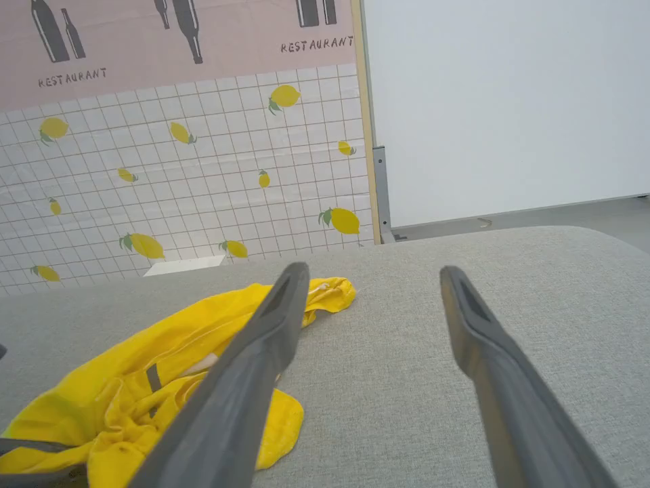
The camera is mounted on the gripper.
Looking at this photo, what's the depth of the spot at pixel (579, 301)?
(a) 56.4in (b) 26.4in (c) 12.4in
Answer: (c) 12.4in
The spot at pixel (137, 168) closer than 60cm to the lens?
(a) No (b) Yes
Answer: (a) No
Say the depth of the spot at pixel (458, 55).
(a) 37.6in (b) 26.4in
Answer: (a) 37.6in
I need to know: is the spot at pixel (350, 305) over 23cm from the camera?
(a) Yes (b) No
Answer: (a) Yes
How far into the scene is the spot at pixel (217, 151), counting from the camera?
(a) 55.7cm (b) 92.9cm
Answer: (b) 92.9cm
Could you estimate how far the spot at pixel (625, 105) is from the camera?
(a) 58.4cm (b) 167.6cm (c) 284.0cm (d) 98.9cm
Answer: (d) 98.9cm
